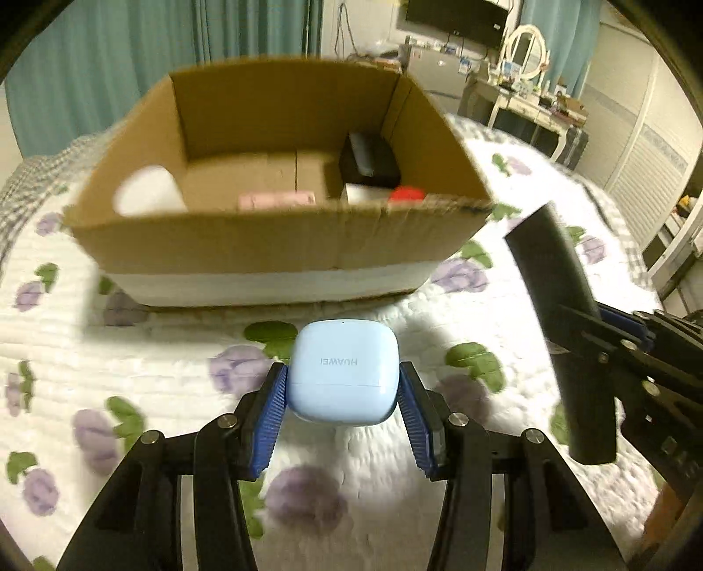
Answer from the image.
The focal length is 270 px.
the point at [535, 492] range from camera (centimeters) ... 4.2
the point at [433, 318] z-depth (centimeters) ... 18.7
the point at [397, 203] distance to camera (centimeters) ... 10.4
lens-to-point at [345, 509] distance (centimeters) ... 11.5
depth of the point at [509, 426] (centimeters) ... 14.4
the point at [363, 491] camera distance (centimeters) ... 12.2
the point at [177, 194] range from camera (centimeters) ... 10.5
